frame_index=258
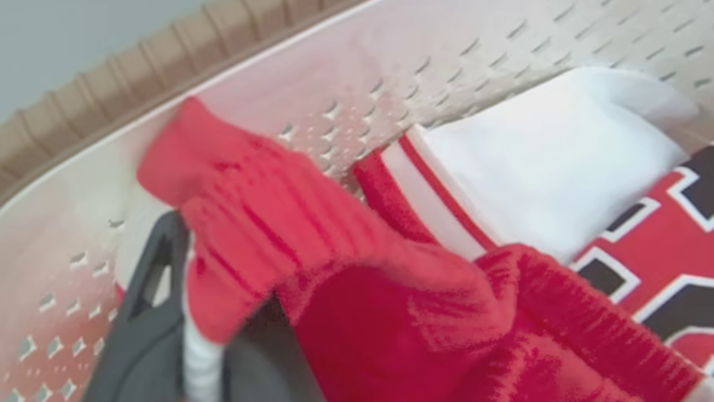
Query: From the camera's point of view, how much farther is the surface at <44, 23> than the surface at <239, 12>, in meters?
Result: 0.162
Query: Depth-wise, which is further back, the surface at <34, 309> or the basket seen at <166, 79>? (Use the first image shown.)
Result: surface at <34, 309>
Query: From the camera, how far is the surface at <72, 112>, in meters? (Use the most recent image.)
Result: 0.094
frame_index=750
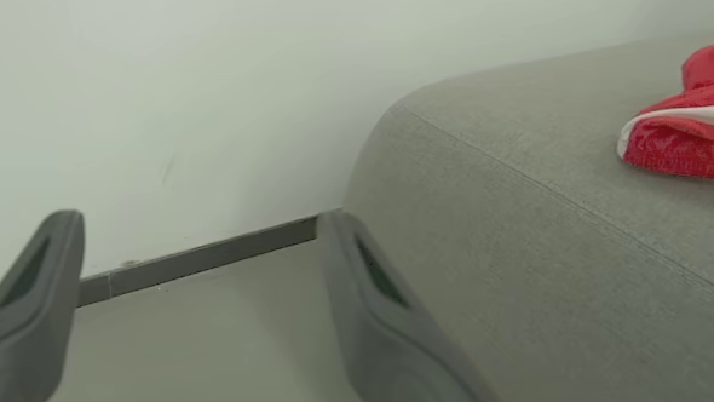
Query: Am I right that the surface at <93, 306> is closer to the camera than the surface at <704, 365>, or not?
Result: No
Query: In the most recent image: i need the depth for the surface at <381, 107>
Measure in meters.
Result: 0.942
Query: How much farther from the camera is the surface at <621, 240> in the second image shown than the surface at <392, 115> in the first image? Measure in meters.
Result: 0.309
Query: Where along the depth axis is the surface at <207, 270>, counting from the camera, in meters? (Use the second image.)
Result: 0.895
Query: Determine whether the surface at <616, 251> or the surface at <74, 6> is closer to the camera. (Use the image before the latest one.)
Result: surface at <616, 251>
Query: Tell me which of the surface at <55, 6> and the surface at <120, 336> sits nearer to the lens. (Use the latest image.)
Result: surface at <55, 6>
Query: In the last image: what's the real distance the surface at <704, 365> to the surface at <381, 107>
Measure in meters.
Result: 0.596
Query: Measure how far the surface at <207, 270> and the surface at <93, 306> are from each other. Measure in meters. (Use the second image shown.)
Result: 0.183
